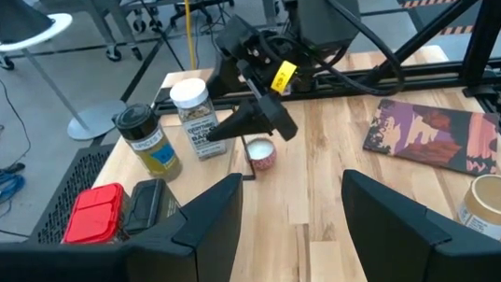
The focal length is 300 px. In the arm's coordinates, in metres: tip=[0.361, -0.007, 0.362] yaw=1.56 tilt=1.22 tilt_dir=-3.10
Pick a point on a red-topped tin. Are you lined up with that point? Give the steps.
Red-topped tin: at (93, 228)
Spot straight below the gripper: below the image
Offset right in the image: about -0.193 m
Offset up in the image: about 0.085 m
Image right, in the arm's axes = (cos(yaw), sin(yaw)) = (cos(1.56), sin(1.56)) = (0.011, 1.000)
Image up, in the arm's axes = (-sin(yaw), cos(yaw)) = (-1.000, 0.011)
Move = offset right * image right + offset up * image up = -0.193 * (0.011, 1.000) + 0.085 * (-1.000, 0.011) = (-0.087, -0.192) m
Goal = tip + move = (0.361, -0.007) + (-0.087, -0.192) = (0.274, -0.199) m
Length of the move = sqrt((-0.087)^2 + (-0.192)^2) = 0.211 m
Lined up (within 0.02 m)? 0.211 >= 0.02, so no
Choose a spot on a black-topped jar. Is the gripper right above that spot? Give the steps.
Black-topped jar: at (137, 120)
Spot straight below the gripper: below the image
Offset right in the image: about -0.176 m
Offset up in the image: about 0.202 m
Image right, in the arm's axes = (cos(yaw), sin(yaw)) = (cos(1.56), sin(1.56)) = (0.011, 1.000)
Image up, in the arm's axes = (-sin(yaw), cos(yaw)) = (-1.000, 0.011)
Move = offset right * image right + offset up * image up = -0.176 * (0.011, 1.000) + 0.202 * (-1.000, 0.011) = (-0.204, -0.174) m
Goal = tip + move = (0.361, -0.007) + (-0.204, -0.174) = (0.157, -0.181) m
Length of the move = sqrt((-0.204)^2 + (-0.174)^2) = 0.268 m
Lined up (within 0.02 m)? 0.268 >= 0.02, so no
